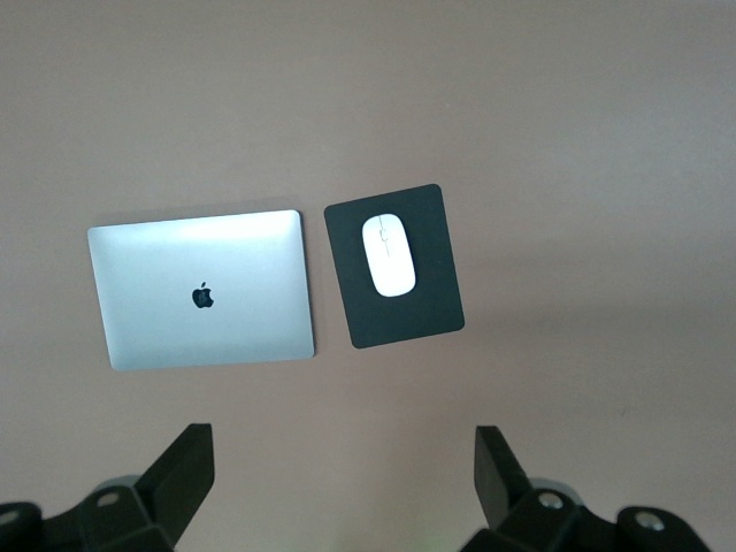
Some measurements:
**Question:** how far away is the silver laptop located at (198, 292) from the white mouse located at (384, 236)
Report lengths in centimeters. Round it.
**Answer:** Around 28 centimeters, point to point.

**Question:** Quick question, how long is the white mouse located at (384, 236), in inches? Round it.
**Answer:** around 4 inches

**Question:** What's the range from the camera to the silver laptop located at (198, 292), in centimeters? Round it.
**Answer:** Around 63 centimeters.

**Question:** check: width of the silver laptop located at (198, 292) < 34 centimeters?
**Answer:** Yes.

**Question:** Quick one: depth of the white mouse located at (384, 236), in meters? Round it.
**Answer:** 0.60 meters, roughly.

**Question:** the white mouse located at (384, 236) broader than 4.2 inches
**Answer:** No.

